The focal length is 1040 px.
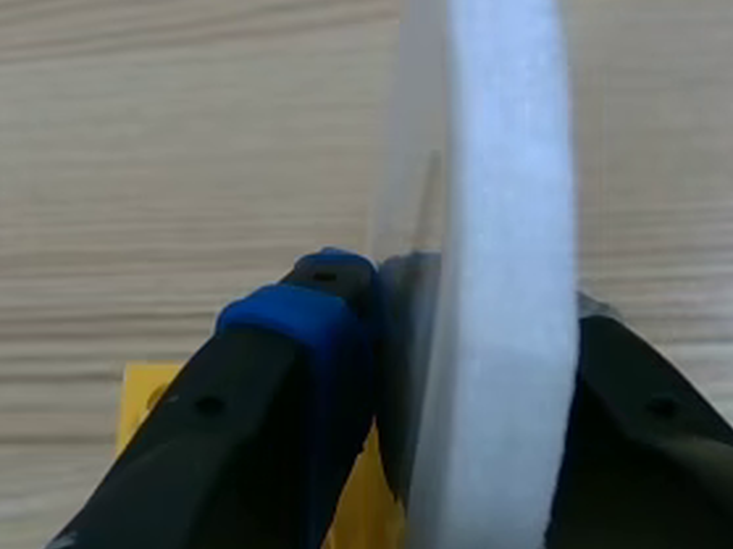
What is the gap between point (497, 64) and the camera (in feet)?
0.322

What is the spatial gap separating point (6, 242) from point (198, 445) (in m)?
0.120

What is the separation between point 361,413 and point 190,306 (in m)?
0.058

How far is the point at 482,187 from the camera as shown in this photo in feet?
0.308

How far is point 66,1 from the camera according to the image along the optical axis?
232mm

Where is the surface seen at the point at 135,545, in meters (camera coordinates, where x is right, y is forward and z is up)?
(-0.021, 0.091, -0.024)

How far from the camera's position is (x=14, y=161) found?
218 millimetres

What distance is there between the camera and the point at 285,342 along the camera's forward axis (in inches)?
5.24

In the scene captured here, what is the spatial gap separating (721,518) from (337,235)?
4.43 inches

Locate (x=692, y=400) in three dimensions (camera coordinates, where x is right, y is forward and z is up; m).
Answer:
(0.037, 0.119, -0.014)

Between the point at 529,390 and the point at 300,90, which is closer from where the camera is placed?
the point at 529,390

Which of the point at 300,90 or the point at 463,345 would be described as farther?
the point at 300,90

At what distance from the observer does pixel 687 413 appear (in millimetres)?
117

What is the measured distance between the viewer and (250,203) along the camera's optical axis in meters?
0.204

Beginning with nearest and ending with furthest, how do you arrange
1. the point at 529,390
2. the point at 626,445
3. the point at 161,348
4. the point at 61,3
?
the point at 529,390 → the point at 626,445 → the point at 161,348 → the point at 61,3

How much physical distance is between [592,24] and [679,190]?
40 mm

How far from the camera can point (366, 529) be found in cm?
15.9

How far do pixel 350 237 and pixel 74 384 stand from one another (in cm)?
6.0

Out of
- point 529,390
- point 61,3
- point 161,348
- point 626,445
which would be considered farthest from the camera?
point 61,3

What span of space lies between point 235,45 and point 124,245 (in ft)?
0.163

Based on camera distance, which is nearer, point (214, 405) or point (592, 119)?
point (214, 405)

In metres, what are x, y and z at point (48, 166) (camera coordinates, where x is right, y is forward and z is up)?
(-0.068, 0.216, 0.023)

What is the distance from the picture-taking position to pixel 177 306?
198 millimetres
